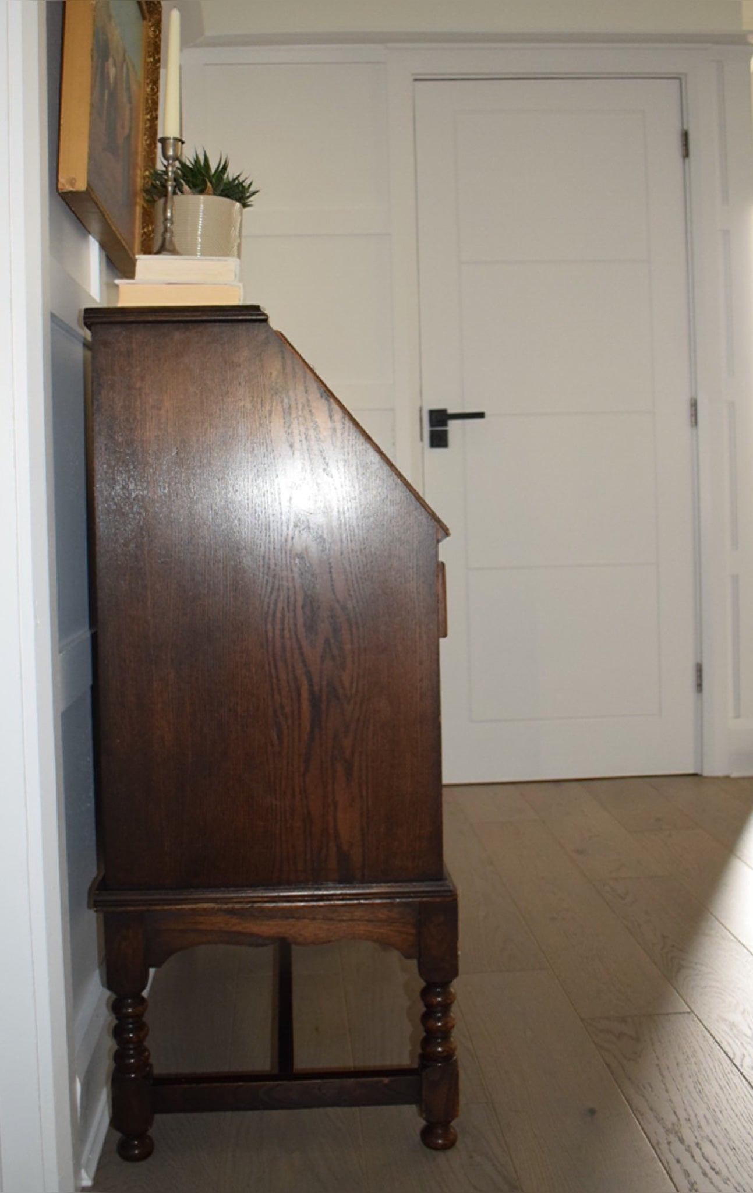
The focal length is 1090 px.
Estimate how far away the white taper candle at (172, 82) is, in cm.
151.2
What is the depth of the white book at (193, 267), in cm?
136.8
